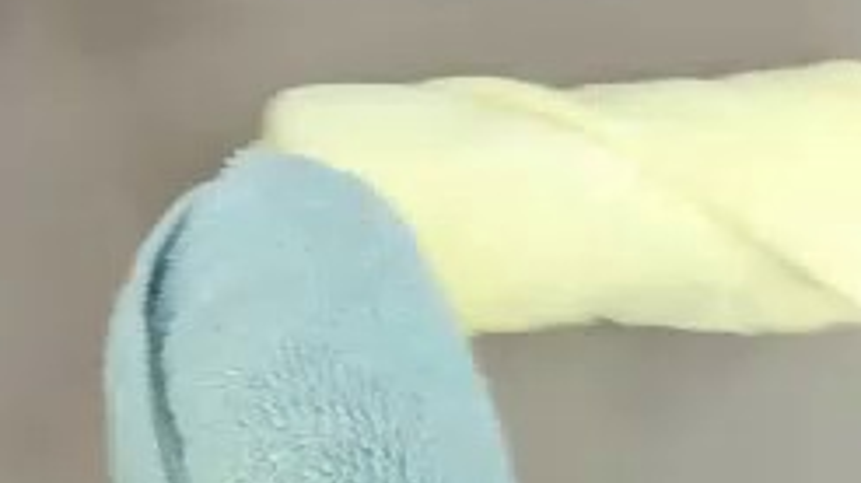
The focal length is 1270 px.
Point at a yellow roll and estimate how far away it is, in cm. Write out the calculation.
Location: (782, 201)
Edge pixels: (618, 86), (627, 324)
Apparent size = √((627 - 618)² + (324 - 86)²) = 238 px
Actual size ≈ 7.2 cm
Depth = focal length · actual size / apparent size = 1270 · 7.2 / 238 = 38.4 cm
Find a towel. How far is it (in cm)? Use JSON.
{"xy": [306, 435], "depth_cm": 15.6}
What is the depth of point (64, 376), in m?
0.438
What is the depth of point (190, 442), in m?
0.167
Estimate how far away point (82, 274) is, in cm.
42.9
